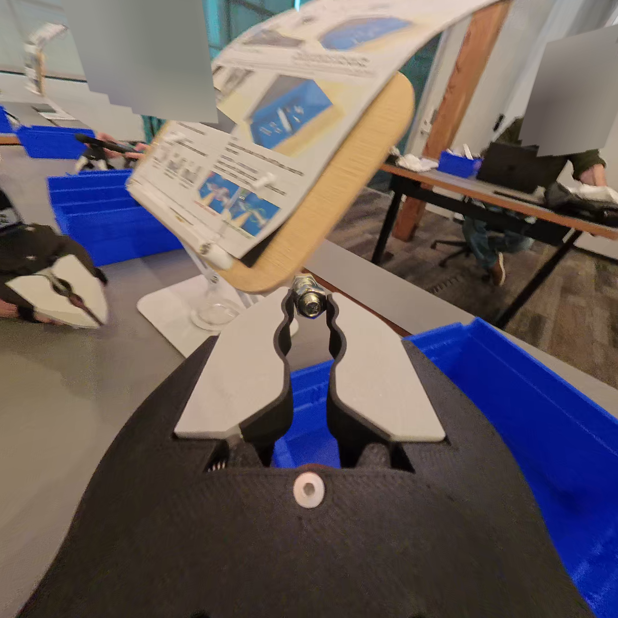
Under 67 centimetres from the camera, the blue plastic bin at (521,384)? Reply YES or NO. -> YES.
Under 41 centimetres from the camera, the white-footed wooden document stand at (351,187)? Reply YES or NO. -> YES.
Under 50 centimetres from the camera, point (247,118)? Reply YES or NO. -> YES.
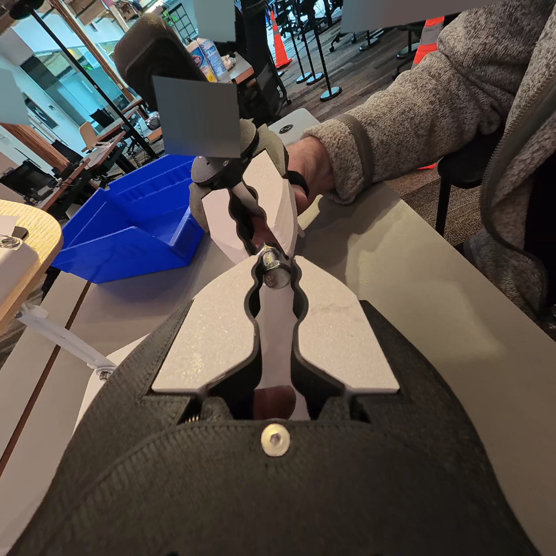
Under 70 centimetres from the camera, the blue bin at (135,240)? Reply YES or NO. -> YES.
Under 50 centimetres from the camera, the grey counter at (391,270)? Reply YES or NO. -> YES.
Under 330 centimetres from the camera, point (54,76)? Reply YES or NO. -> NO.
